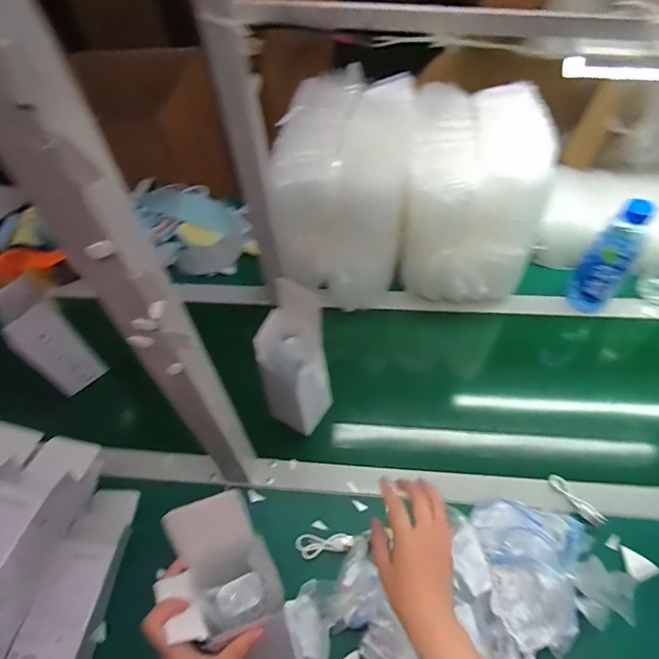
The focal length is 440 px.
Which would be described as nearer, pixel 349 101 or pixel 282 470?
pixel 282 470

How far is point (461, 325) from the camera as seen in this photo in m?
0.908

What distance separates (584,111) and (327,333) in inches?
42.54

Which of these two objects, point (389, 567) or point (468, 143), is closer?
point (389, 567)

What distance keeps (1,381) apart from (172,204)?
745 mm

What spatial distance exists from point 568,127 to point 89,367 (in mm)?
1446

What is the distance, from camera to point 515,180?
0.654 meters

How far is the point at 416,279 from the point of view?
807 mm

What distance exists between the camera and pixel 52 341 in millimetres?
677

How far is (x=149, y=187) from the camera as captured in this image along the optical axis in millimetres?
1009

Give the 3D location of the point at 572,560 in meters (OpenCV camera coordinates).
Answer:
(0.295, 0.280, 0.539)

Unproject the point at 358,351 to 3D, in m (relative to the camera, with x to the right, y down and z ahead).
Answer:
(0.065, 0.051, 1.007)

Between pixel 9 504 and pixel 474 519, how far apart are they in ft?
1.765

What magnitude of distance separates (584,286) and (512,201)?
22.5 cm

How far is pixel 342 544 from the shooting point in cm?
58.7

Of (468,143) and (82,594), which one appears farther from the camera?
(468,143)

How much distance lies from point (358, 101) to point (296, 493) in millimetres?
671

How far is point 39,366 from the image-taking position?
0.696 meters

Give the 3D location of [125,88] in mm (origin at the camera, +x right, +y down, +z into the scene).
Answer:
(-550, -649, 1197)

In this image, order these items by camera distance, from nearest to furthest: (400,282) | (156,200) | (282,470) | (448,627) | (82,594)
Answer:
(448,627) → (82,594) → (282,470) → (400,282) → (156,200)

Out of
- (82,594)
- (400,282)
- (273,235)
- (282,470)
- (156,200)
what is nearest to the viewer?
(82,594)

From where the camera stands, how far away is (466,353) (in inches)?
38.92

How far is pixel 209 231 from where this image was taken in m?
0.972
